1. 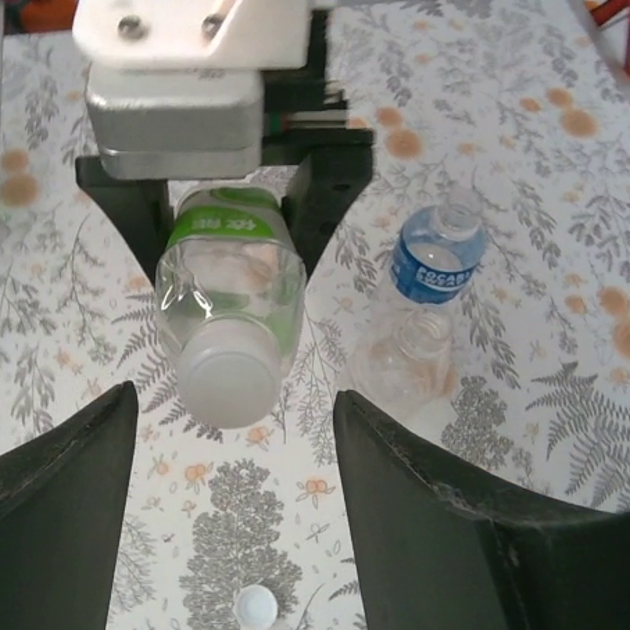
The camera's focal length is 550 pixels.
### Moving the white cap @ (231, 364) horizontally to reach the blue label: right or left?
right

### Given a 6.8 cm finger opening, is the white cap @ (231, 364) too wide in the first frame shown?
nope

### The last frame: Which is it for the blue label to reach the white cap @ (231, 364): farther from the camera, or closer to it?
closer

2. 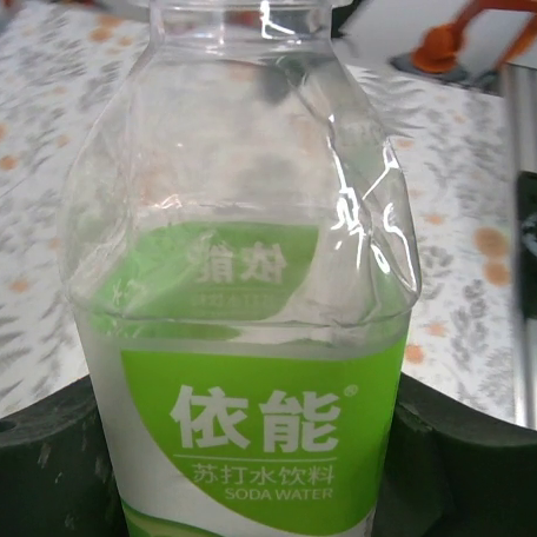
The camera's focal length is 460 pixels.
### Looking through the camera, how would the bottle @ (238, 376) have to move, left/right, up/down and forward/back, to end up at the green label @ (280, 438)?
0.6 cm right / 1.0 cm down / 0.2 cm forward

